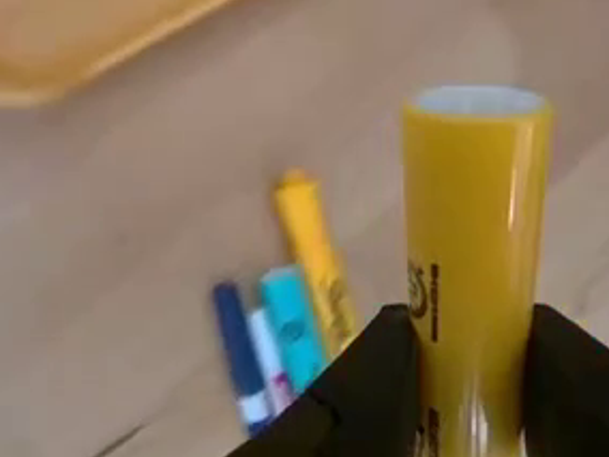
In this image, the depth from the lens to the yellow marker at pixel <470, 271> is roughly 8.3 cm.
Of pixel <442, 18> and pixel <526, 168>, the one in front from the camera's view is pixel <526, 168>.
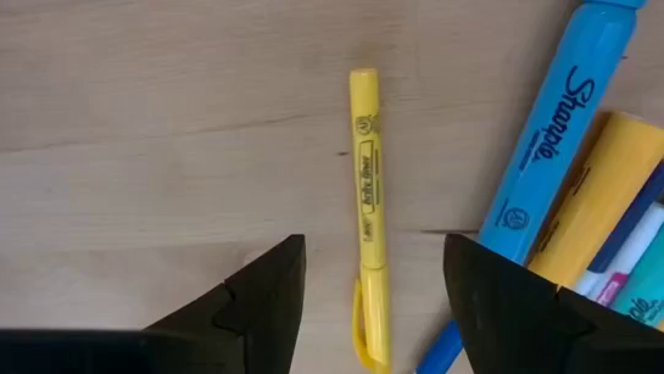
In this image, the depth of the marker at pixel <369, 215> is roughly 14.5 cm.
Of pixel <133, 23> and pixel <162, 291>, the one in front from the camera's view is pixel <133, 23>.
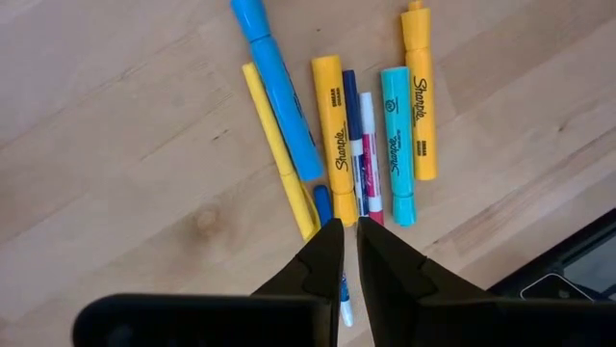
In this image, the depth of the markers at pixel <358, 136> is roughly 21.8 cm.
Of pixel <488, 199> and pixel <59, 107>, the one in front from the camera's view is pixel <59, 107>.
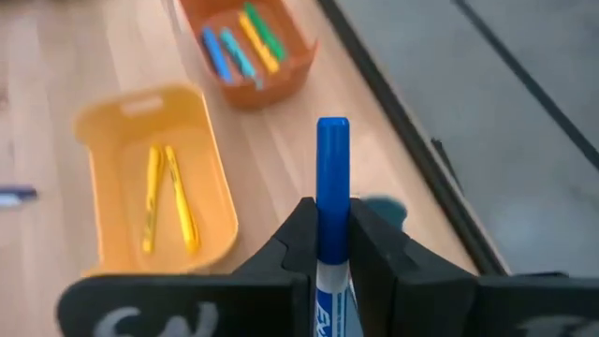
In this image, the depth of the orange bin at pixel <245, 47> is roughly 45.5 cm.
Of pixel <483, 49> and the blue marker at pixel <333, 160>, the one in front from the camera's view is the blue marker at pixel <333, 160>.
